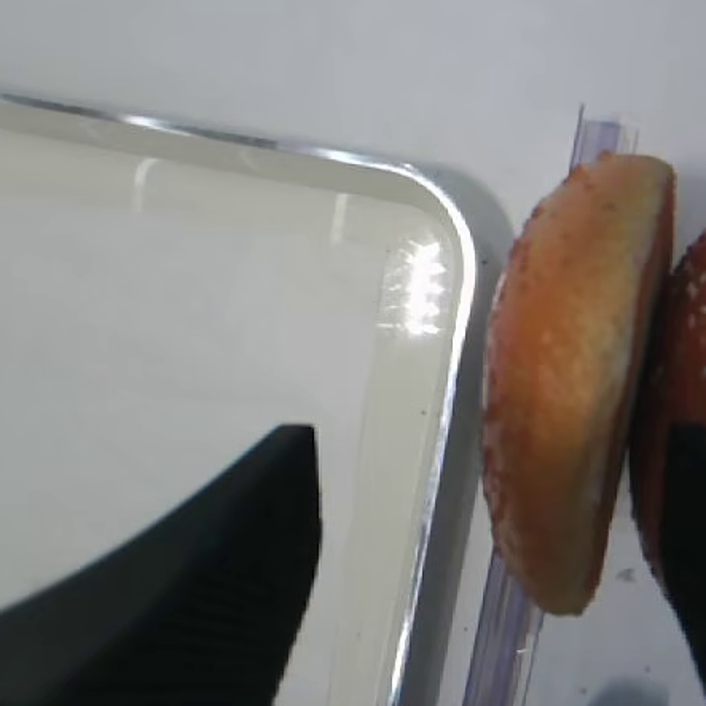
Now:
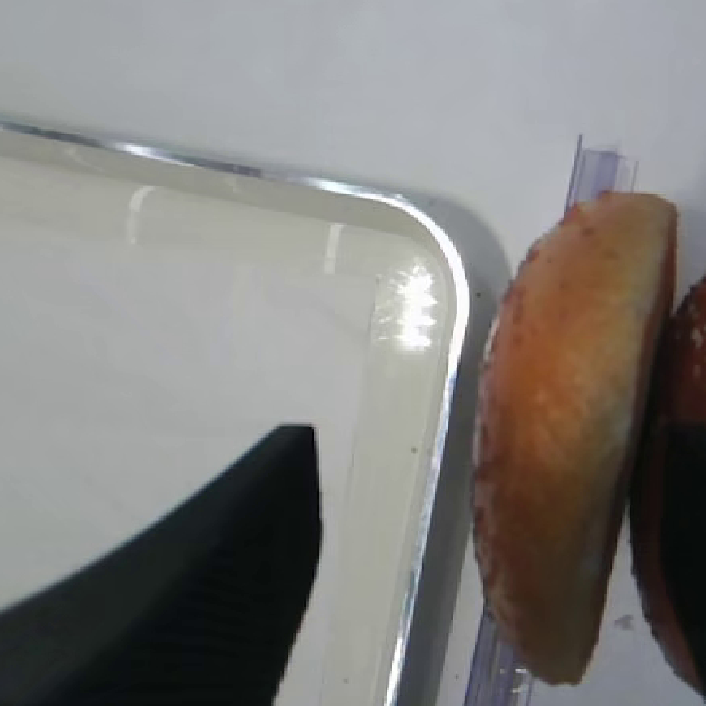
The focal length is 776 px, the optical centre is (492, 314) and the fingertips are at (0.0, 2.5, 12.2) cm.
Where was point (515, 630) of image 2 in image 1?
[522, 560]
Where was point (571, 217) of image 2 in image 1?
[574, 177]
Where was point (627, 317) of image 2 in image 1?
[625, 264]
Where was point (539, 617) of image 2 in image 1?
[544, 549]
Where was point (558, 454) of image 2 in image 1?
[561, 390]
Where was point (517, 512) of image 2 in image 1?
[523, 446]
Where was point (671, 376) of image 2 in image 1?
[668, 326]
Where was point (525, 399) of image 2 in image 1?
[530, 340]
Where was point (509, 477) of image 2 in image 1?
[515, 414]
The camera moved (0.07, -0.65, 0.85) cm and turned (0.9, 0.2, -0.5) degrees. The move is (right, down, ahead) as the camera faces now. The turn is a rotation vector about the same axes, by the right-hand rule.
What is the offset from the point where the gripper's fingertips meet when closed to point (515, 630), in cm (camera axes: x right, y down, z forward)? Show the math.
Match in image 1: (522, 560)
Lens distortion: small
Without the rotation = (522, 560) rotated by (-0.9, -0.2, 0.5) degrees = (517, 574)
Shift in y = 574 − 630 = -56 px
Pixels from centre = 574 − 314 = 260 px
Depth = (focal length × move down − pixels from centre × move ahead) / shift = (776 × (-0.65) − 260 × 0.85) / (-56) = (-504.4 − 221) / (-56) = -725.4 / (-56) = 13.0 cm
Right of the camera = (x − centre x) × depth / focal length = (515 − 492) × 13.0 / 776 = 0.4 cm
Down from the camera = (y − centre y) × depth / focal length = (630 − 314) × 13.0 / 776 = 5.3 cm
From the fingertips = (right, down, depth) − fingertips = (0.4, 5.3, 13.0) − (0.0, 2.5, 12.2) = (0.4, 2.8, 0.8) cm
Is that point where the fingertips would close? no
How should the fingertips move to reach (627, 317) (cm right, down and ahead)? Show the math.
Match in image 1: (625, 264)
Lens distortion: small
Without the rotation = (625, 264) rotated by (-0.9, -0.2, 0.5) degrees = (622, 277)
Shift in y = 277 − 317 = -40 px
Pixels from centre = 277 − 314 = -37 px
Depth = (focal length × move down − pixels from centre × move ahead) / shift = (776 × (-0.65) − (-37) × 0.85) / (-40) = (-504.4 − (-31.45)) / (-40) = -472.95 / (-40) = 11.8 cm
Right of the camera = (x − centre x) × depth / focal length = (627 − 492) × 11.8 / 776 = 2.1 cm
Down from the camera = (y − centre y) × depth / focal length = (317 − 314) × 11.8 / 776 = 0.0 cm
From the fingertips = (right, down, depth) − fingertips = (2.1, 0.0, 11.8) − (0.0, 2.5, 12.2) = (2.1, -2.5, -0.4) cm
Is that point where the fingertips would close? no
